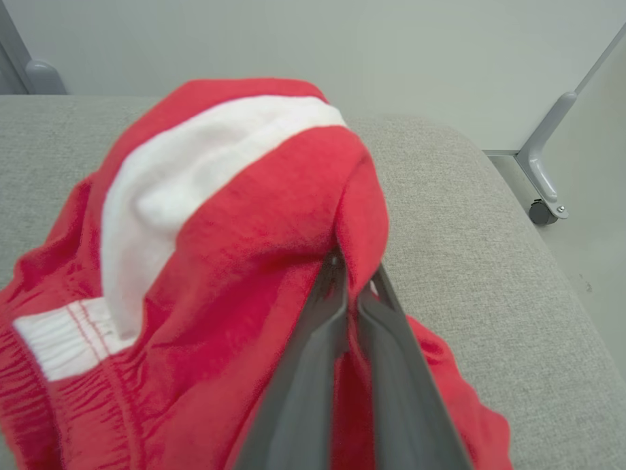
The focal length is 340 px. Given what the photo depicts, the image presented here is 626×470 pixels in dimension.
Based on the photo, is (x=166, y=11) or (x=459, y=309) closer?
(x=459, y=309)

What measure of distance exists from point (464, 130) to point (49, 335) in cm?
76.2

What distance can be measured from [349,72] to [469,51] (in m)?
0.214

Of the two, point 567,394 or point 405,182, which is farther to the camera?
point 405,182

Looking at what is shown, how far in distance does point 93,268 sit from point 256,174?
0.072 metres

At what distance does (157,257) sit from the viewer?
104mm

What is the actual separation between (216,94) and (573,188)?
105.1cm

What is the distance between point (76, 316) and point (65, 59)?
549 mm

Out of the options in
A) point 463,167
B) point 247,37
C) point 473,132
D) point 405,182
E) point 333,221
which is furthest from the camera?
point 473,132

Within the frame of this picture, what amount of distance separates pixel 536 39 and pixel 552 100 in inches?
6.66

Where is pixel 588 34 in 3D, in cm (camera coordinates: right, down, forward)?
(49.5, -36.2, 54.2)

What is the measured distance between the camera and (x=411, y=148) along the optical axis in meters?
0.278

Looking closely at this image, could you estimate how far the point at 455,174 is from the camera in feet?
0.889

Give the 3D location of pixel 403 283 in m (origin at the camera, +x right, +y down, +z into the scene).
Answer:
(0.054, 0.028, 0.195)

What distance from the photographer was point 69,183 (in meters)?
0.203

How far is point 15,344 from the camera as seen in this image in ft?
0.386

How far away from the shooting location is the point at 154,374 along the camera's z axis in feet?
0.359

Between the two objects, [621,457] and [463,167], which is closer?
[621,457]

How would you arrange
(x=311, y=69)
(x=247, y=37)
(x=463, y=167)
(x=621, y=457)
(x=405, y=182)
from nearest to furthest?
(x=621, y=457)
(x=405, y=182)
(x=463, y=167)
(x=247, y=37)
(x=311, y=69)

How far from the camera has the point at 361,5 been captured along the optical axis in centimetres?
47.5

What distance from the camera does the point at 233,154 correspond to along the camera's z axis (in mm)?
96

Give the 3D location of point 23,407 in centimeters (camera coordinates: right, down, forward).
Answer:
(-9.4, 5.6, 11.2)

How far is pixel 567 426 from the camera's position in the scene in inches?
6.37
